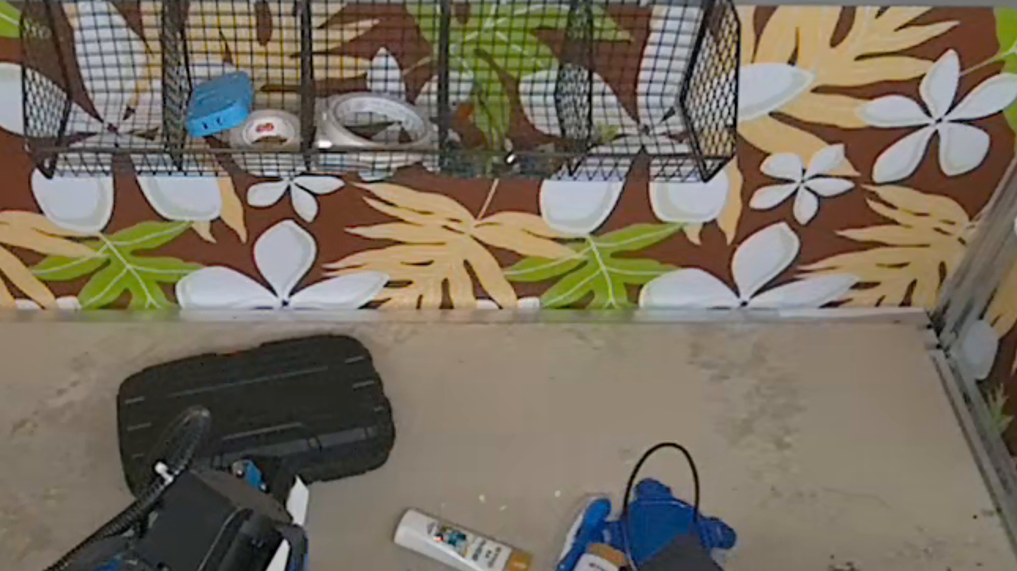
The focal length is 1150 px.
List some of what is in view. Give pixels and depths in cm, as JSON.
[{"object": "clear cup at back", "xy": [535, 399], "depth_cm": 114.9}, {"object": "blue toothbrush", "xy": [593, 527], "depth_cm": 105.6}, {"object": "blue tape roll in basket", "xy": [221, 101], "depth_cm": 97.8}, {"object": "white tape roll in basket", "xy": [366, 112], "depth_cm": 100.3}, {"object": "black wire basket back", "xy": [492, 51], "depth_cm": 99.3}]
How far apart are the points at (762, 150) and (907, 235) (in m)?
0.21
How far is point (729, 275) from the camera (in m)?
1.24
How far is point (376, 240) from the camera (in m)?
1.20
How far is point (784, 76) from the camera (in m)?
1.05
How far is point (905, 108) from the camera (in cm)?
107.3
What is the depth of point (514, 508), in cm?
107.4
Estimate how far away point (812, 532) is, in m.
1.08
